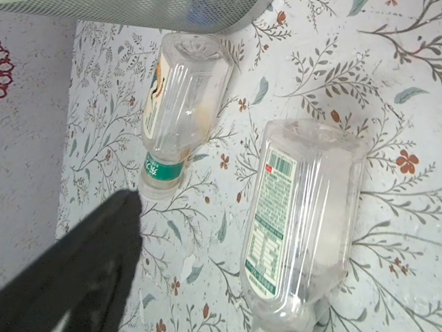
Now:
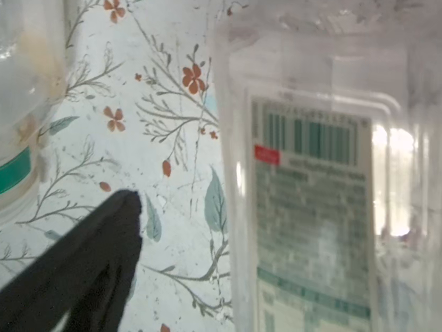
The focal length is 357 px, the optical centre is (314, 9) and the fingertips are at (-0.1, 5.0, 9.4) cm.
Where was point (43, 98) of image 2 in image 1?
[197, 140]
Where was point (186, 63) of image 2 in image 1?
[263, 141]
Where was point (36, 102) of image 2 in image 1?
[193, 140]
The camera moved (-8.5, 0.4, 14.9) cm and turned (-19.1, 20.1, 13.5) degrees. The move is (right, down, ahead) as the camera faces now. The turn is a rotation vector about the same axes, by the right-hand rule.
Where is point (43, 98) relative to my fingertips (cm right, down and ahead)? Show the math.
Same point in image 1: (197, 140)
Lens distortion: small, but non-square pixels can throw off triangulation
Depth by eye ≈ 17.0 cm
Right of the camera ≈ -12.9 cm
Down from the camera ≈ 4.0 cm
Offset = (right, down, depth) − fingertips = (-12.9, 4.0, 17.0) − (-0.1, 5.0, 9.4) = (-12.8, -1.0, 7.6) cm
Between the fingers? no
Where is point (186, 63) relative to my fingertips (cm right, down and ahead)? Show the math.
Same point in image 1: (263, 141)
Lens distortion: small, but non-square pixels can throw off triangulation
Depth by eye ≈ 15.6 cm
Right of the camera ≈ -5.6 cm
Down from the camera ≈ 2.2 cm
Offset = (right, down, depth) − fingertips = (-5.6, 2.2, 15.6) − (-0.1, 5.0, 9.4) = (-5.5, -2.8, 6.2) cm
Between the fingers? no
